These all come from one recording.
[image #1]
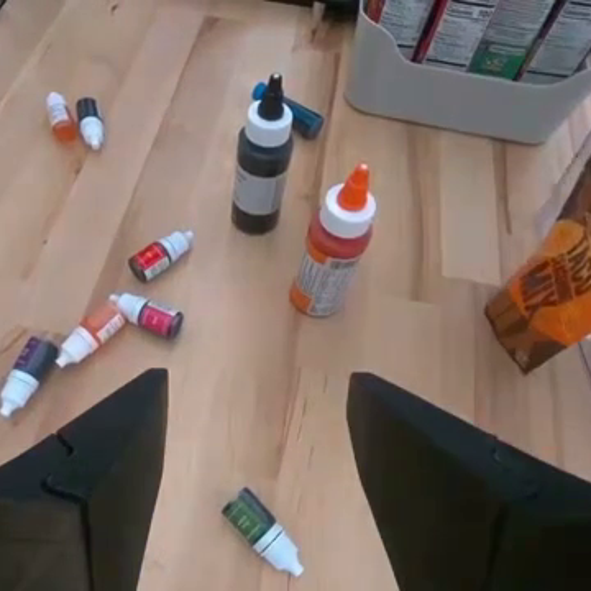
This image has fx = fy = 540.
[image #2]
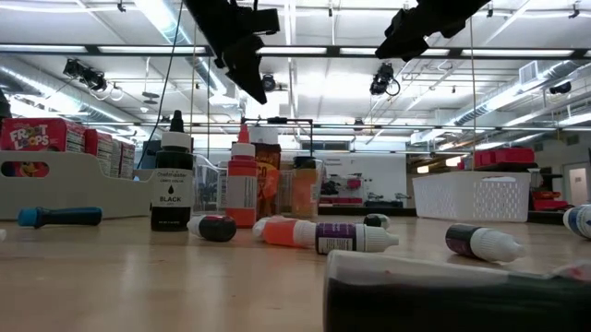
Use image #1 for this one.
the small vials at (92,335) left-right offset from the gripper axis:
8.7 cm left
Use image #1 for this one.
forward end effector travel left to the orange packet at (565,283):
17.6 cm
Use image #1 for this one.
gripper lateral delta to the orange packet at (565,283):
17.7 cm right
